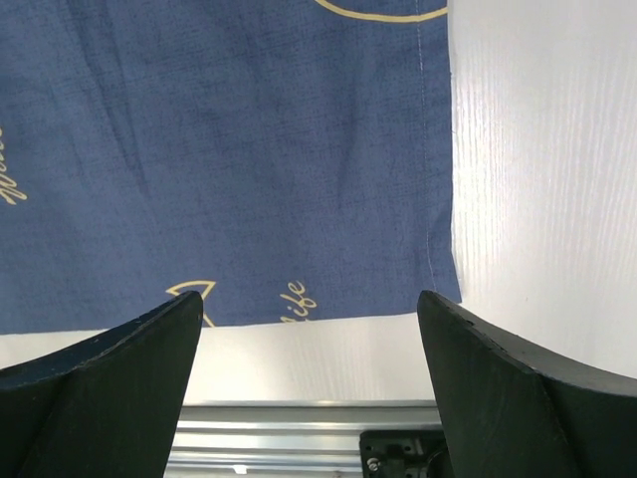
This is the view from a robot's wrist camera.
The 3D distance between the spot at x=41, y=55 and the spot at x=182, y=234 comes to 17.4 centimetres.
From the viewpoint of this photo, the spot at x=182, y=234 is 34.7 centimetres away.
Depth comparison of the spot at x=169, y=39 and the spot at x=151, y=197: the farther is the spot at x=151, y=197.
